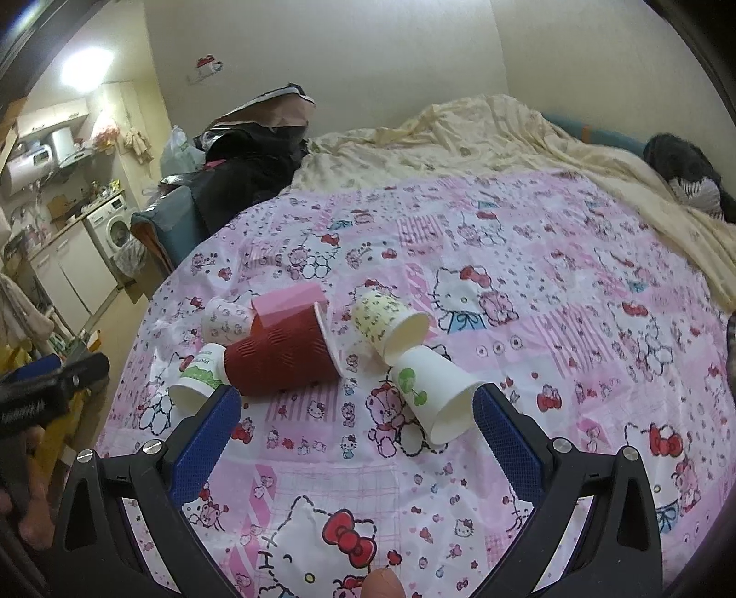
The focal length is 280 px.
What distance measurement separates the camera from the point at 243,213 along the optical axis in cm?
61.6

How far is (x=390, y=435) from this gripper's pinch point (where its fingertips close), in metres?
0.156

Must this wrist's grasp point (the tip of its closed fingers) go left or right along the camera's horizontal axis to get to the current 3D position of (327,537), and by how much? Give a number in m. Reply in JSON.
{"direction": "left", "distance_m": 0.025}

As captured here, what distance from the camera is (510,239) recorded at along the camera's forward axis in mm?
447

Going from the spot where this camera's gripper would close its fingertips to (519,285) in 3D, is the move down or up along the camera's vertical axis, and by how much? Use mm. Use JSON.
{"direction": "up", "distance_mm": 65}

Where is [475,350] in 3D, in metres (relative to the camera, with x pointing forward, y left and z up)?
(0.304, -0.137, -0.052)

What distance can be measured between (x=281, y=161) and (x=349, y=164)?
0.958 ft

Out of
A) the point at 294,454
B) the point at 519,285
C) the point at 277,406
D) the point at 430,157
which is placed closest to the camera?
the point at 294,454

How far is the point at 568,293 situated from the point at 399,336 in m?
0.260

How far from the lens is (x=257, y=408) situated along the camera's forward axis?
0.978 feet

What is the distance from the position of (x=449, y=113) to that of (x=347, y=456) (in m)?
1.471

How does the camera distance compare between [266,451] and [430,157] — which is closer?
[266,451]

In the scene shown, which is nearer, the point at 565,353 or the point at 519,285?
the point at 565,353

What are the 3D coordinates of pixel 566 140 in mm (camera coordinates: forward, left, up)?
(760, -856, 670)

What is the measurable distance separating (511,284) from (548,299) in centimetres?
6.1

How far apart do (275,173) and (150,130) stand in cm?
271.1

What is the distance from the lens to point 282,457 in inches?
9.81

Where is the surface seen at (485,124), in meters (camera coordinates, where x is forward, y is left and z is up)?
(1.077, -0.638, 0.891)

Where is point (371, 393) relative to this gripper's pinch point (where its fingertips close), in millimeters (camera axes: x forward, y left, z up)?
(162, -15, -58)

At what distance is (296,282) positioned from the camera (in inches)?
19.41

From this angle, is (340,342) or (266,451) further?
(340,342)

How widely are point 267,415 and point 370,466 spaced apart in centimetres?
13.1

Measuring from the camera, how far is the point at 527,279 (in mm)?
361

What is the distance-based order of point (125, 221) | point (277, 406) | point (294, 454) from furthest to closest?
point (125, 221)
point (277, 406)
point (294, 454)

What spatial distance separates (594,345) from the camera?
0.802 ft

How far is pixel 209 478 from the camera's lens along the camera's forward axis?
22.9cm

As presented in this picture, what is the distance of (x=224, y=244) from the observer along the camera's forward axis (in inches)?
21.70
